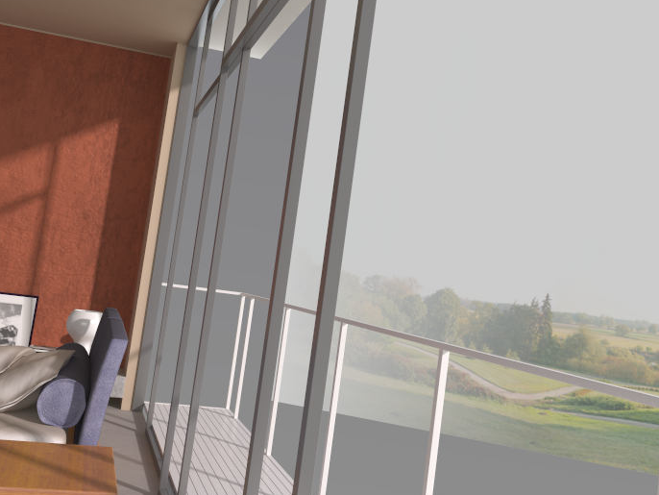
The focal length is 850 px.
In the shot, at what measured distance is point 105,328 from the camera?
402 cm

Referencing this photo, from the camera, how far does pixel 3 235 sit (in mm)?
7537

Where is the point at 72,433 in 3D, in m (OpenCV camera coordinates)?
(-1.34, 0.97, 4.54)

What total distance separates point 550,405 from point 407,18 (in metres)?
11.7

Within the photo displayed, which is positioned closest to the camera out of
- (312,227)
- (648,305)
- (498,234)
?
(648,305)

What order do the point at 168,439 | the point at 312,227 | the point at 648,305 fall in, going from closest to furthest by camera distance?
1. the point at 168,439
2. the point at 648,305
3. the point at 312,227

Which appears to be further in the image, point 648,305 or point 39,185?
point 648,305

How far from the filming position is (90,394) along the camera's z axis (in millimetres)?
3371

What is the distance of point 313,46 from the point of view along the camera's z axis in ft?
8.55

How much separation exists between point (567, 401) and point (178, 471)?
1863 centimetres

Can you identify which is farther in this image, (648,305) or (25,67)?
(648,305)

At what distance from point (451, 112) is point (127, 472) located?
2015cm

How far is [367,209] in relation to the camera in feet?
81.4

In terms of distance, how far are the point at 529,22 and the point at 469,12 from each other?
1.80 m

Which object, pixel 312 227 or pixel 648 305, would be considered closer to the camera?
pixel 648 305

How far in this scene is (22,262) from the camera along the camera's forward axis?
7577mm

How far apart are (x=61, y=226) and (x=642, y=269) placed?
1741cm

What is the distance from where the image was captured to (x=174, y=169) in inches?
289

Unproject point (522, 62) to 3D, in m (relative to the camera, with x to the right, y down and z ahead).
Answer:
(5.37, -5.14, 23.36)

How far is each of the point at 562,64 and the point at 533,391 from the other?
8.84 metres

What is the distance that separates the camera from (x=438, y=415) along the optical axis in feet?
10.5

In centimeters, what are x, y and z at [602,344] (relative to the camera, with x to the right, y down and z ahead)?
(704, 250, 2184)

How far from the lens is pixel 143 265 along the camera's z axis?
7284mm
